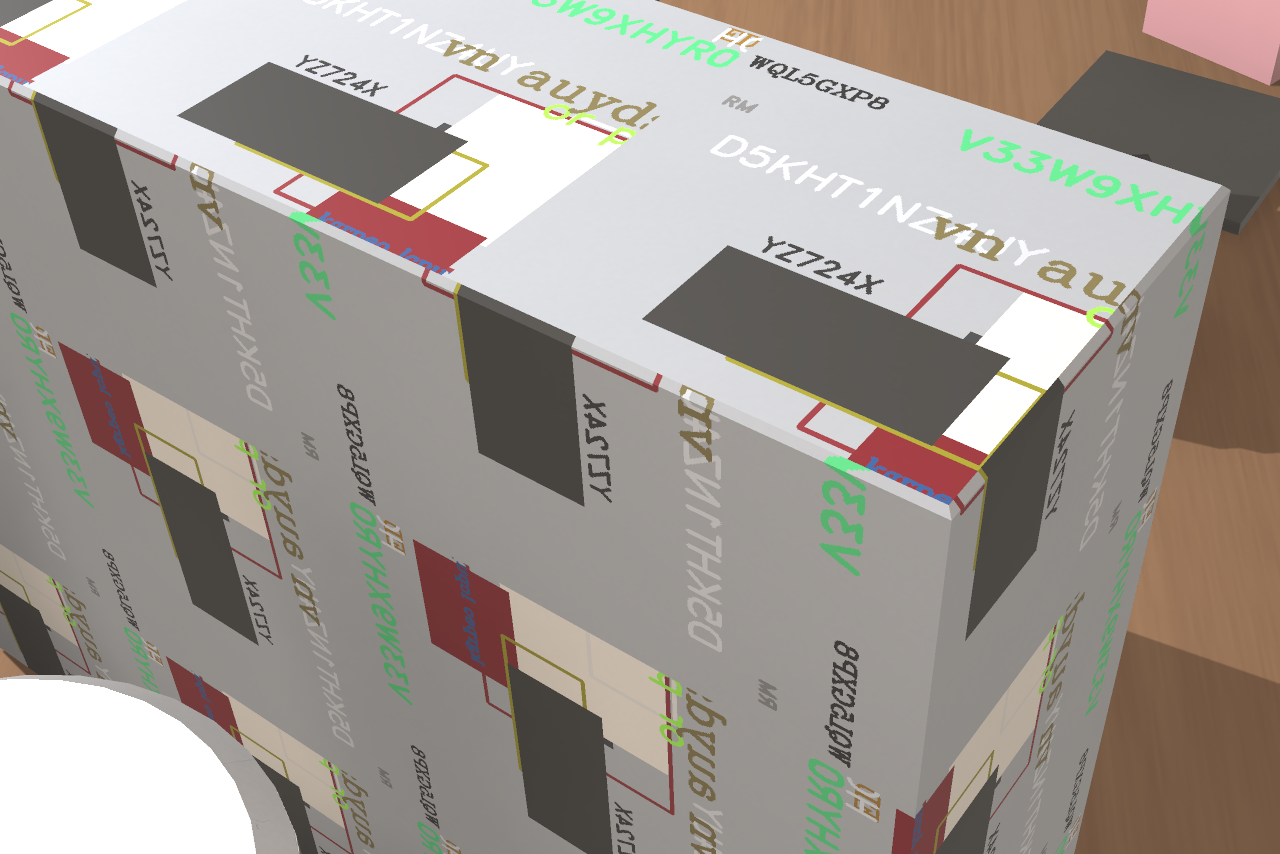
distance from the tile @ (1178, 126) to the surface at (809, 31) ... 0.118 m
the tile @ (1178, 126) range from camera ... 0.471 m
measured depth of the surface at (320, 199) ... 0.187 m
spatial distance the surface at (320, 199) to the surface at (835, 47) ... 0.356 m
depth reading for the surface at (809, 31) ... 0.525 m
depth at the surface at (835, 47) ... 0.517 m
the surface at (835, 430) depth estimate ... 0.155 m
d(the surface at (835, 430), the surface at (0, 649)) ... 0.247 m
